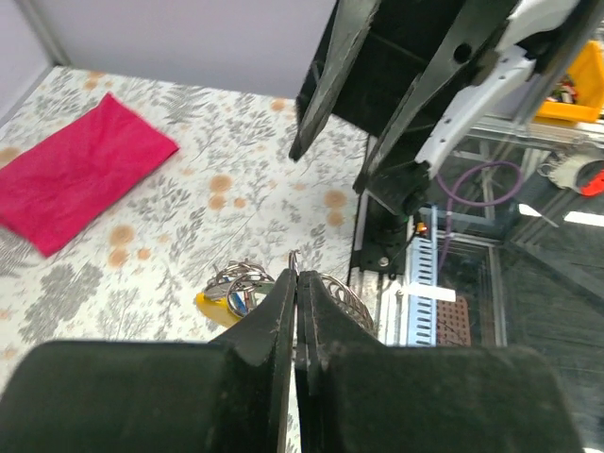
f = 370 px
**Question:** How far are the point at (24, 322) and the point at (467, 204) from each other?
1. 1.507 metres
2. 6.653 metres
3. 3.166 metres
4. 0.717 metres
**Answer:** 4

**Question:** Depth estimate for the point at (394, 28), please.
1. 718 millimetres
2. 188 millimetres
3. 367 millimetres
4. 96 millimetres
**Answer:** 2

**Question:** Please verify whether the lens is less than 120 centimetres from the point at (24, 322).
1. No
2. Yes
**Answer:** 2

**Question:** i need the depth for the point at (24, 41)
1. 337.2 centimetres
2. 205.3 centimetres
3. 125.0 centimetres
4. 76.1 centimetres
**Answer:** 4

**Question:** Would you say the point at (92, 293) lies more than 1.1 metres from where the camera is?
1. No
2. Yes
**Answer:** 1

